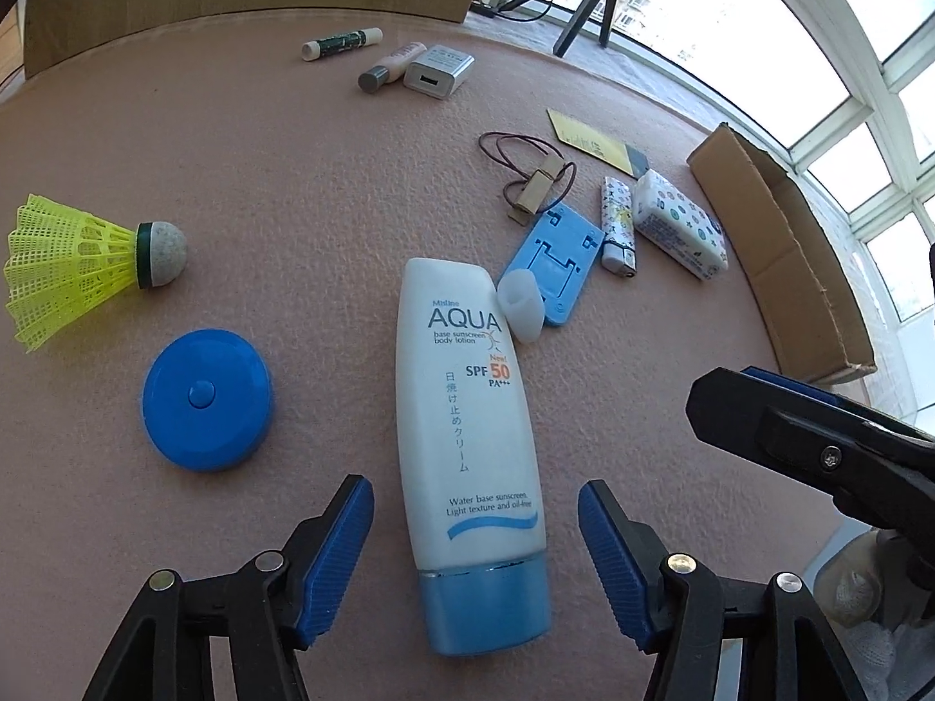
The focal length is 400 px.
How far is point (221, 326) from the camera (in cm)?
13.1
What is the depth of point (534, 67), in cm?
29.4
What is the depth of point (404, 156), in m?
0.191
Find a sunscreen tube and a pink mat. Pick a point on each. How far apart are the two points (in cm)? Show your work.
Sunscreen tube: at (466, 427), depth ≈ 12.4 cm
Pink mat: at (280, 195), depth ≈ 15.8 cm
Gap in the image plane ≈ 13.7 cm
Depth gap = 15.8 - 12.4 = 3.4 cm
Straight-line distance = √(gap in the image plane² + depth gap²) = √(13.7² + 3.4²) = 14.1 cm
